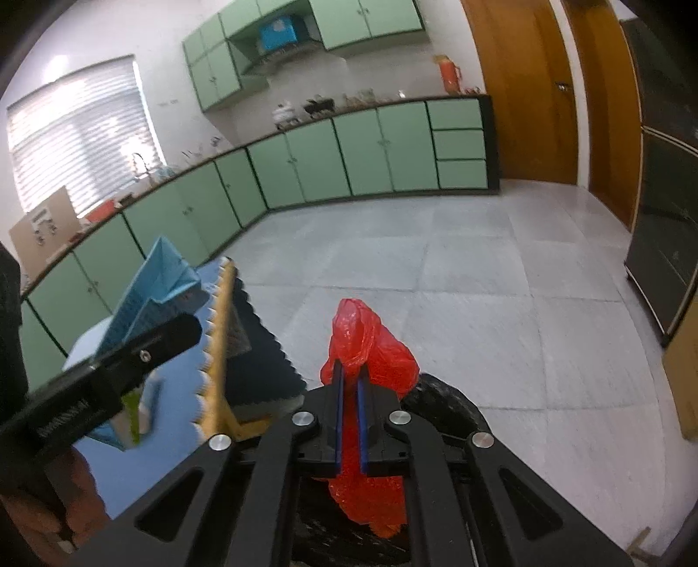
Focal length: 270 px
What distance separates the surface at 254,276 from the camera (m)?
around 1.554 metres

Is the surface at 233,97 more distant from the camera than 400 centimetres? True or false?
false

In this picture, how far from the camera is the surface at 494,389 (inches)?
around 25.9 inches

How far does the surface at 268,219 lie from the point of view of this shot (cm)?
around 244.2 centimetres

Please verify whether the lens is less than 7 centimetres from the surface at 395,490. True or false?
false

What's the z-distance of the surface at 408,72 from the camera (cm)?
around 168.2 centimetres

